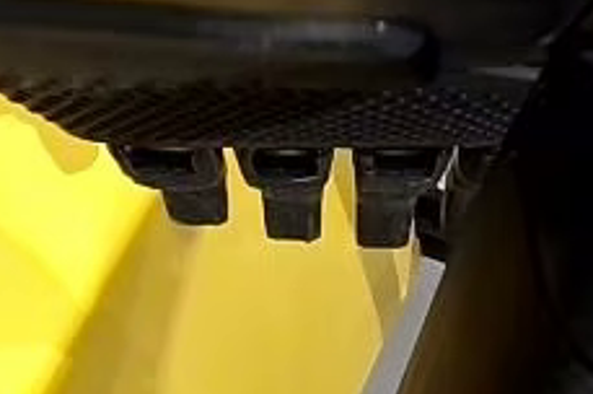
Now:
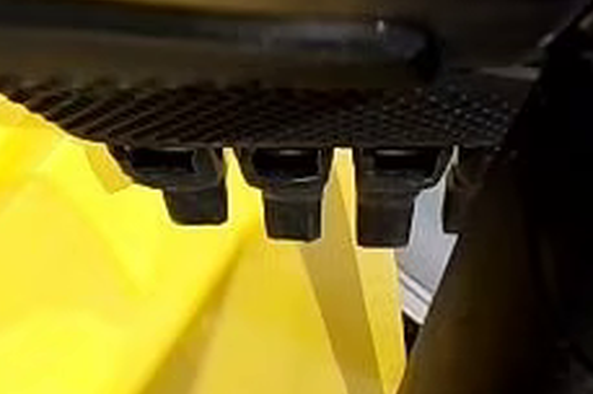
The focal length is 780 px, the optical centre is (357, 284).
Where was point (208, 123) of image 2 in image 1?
on the gripper
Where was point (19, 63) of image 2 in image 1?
on the gripper
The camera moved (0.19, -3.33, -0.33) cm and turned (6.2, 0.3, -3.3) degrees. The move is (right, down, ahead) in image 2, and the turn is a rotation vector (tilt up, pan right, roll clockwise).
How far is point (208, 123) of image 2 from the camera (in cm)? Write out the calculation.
Match in image 1: it moves with the camera, so can't triangulate
Depth ≈ 8.8 cm
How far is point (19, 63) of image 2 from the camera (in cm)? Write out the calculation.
Match in image 1: it moves with the camera, so can't triangulate
Depth ≈ 6.3 cm
